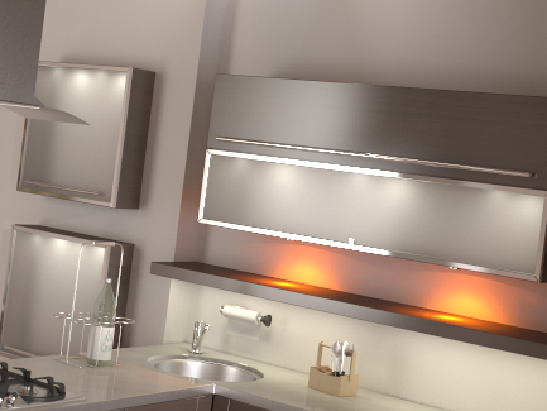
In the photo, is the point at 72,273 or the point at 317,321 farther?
the point at 72,273

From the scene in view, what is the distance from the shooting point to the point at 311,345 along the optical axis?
4506mm

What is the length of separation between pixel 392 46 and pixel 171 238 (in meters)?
1.22

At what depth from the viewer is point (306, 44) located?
4.57m

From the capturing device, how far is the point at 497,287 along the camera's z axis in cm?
409

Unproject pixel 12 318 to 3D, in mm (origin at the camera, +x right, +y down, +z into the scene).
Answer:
(-1181, 508, 5010)

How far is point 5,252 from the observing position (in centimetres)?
528

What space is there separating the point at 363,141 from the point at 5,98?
137cm

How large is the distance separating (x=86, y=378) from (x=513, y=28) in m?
1.96

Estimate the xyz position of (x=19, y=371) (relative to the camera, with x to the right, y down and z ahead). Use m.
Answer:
(-0.87, 0.57, 3.83)

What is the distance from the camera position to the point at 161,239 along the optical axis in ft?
15.6

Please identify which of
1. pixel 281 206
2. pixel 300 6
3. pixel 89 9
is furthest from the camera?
pixel 89 9

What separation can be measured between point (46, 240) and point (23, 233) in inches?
5.8

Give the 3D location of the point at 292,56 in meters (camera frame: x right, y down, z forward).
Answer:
(0.08, -0.61, 4.60)

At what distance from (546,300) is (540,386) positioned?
299 millimetres

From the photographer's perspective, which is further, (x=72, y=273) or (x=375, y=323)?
(x=72, y=273)

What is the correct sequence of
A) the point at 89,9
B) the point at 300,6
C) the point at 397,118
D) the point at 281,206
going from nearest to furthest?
the point at 397,118, the point at 281,206, the point at 300,6, the point at 89,9

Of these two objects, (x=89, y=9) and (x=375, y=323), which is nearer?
(x=375, y=323)

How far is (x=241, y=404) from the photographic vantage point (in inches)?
157

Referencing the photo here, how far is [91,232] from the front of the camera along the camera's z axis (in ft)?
16.3

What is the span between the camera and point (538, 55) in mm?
4034

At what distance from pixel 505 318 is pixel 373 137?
80 cm

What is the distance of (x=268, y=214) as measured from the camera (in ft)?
14.0
